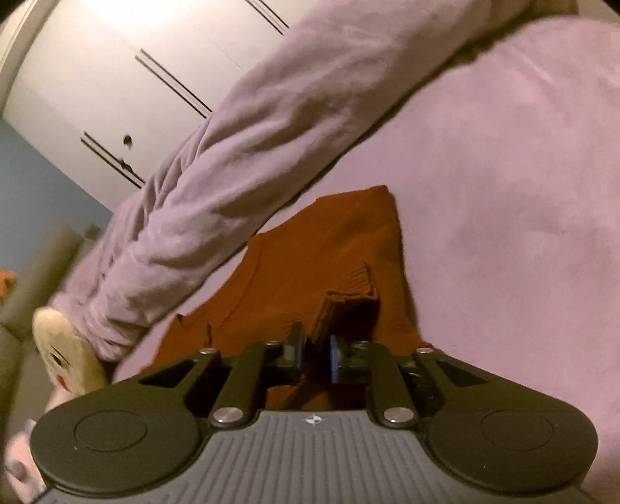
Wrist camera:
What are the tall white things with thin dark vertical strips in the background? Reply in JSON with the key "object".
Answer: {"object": "cabinet doors"}
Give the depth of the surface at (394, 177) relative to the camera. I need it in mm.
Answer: 253 millimeters
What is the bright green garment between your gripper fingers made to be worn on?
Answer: The garment at your gripper is rusty brown, not bright green, and it looks like a top for the upper body.
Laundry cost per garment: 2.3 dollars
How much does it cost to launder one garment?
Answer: 2.3 dollars
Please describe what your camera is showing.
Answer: Your dark gripper is at a rusty-brown garment lying on a pinkish-purple bed cover, with white cabinets and some soft toys in the background.
